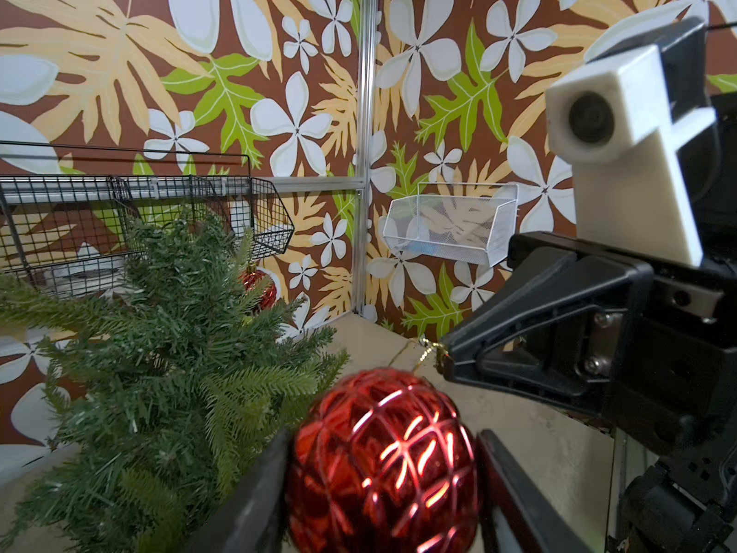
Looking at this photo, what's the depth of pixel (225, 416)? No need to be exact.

24 cm

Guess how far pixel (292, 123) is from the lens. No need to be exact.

72 cm

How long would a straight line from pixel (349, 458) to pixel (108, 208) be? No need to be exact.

62 cm

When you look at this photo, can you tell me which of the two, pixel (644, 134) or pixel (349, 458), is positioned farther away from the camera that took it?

pixel (644, 134)

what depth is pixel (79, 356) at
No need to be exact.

24 cm

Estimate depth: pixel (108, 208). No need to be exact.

52 cm

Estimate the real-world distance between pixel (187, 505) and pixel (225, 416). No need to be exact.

8 cm

